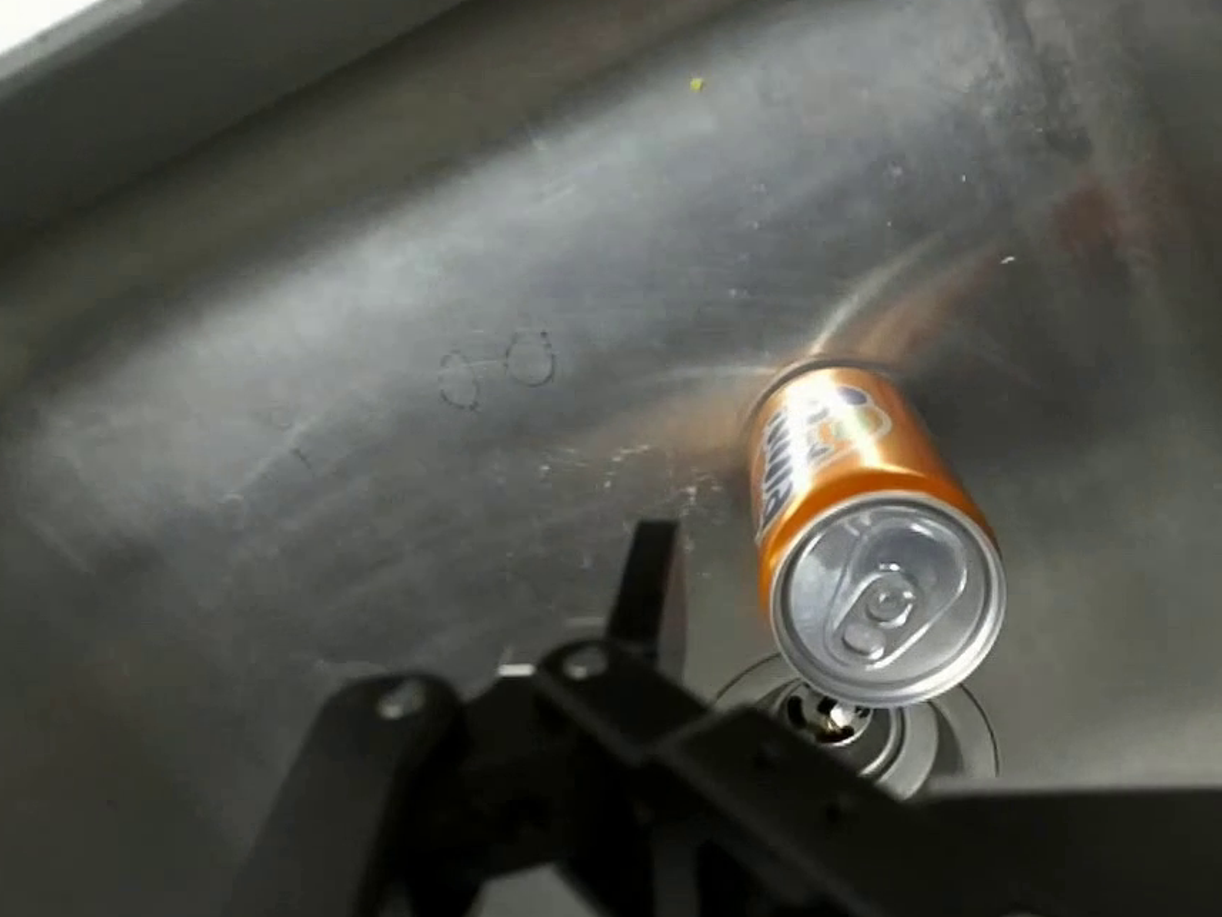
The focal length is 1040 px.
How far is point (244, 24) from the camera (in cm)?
20.7
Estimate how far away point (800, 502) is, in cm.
24.2
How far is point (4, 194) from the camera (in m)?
0.240
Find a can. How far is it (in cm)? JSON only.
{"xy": [880, 565], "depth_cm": 23.8}
